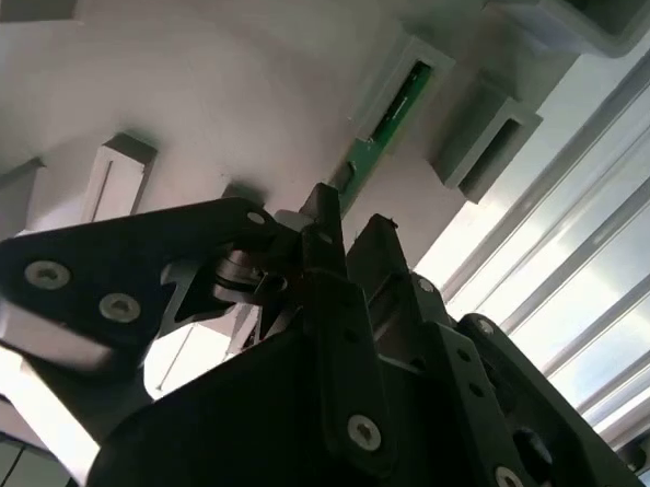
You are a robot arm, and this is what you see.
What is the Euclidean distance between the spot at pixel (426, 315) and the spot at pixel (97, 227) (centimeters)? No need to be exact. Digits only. 8
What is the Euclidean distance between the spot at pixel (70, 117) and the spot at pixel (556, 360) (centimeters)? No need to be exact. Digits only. 26
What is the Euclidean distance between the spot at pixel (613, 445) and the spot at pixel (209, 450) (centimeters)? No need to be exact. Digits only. 30
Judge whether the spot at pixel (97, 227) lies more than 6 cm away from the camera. yes
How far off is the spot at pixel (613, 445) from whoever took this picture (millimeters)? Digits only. 267
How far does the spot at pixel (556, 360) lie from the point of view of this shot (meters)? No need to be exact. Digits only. 0.23
